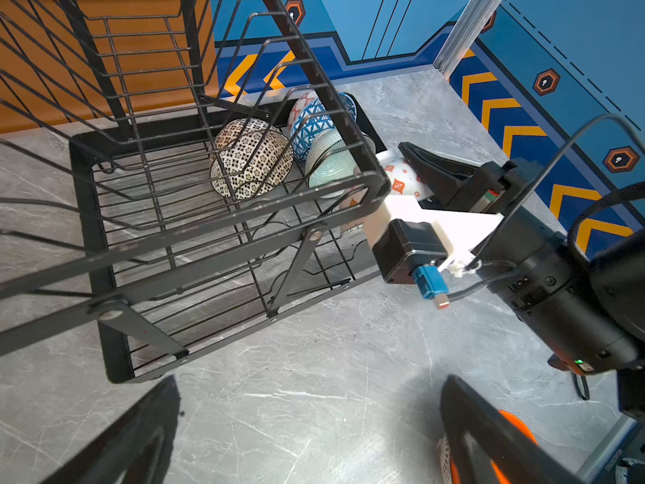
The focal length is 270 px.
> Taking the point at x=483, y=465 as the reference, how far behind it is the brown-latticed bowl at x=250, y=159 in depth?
0.246 meters.
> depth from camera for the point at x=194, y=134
0.388 meters.
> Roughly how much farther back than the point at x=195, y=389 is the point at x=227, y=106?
0.061 meters.
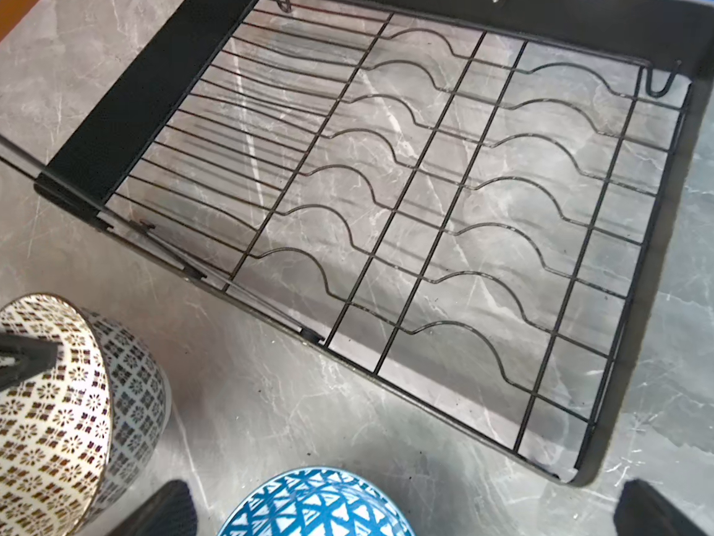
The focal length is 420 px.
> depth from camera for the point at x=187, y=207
0.382 meters.
